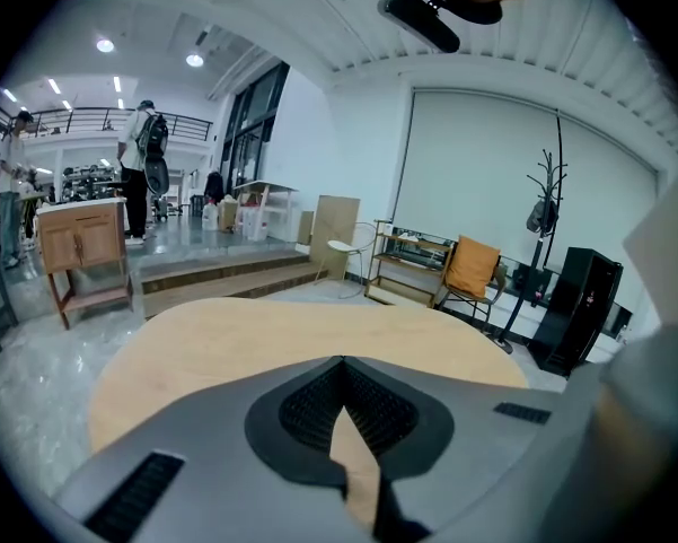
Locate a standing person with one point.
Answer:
(134,155)

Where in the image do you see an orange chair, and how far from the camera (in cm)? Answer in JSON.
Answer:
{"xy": [470, 266], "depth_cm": 123.6}

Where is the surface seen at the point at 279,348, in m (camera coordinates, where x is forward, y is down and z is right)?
(0.330, 0.161, -0.126)

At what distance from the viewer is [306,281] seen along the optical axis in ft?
5.978

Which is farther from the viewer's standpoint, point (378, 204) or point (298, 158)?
point (298, 158)

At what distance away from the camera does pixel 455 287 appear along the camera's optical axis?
4.122ft

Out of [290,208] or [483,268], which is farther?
[290,208]

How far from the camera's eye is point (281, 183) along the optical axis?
8.454ft

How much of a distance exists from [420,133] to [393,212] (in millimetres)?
1029

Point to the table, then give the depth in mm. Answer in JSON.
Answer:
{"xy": [208, 347], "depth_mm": 283}

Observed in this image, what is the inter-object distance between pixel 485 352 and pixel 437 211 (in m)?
1.662

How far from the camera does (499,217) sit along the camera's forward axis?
128.6cm

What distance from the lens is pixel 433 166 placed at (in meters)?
1.565

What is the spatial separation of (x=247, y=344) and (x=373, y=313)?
0.377m

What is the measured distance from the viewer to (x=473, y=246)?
127.7cm

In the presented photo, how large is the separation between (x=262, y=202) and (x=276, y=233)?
683 mm

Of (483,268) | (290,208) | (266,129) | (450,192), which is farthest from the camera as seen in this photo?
(266,129)

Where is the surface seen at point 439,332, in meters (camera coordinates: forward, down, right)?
(0.472, 0.192, 0.316)

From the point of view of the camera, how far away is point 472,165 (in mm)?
1338

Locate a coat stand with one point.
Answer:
[548, 200]

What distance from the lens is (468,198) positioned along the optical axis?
4.688ft
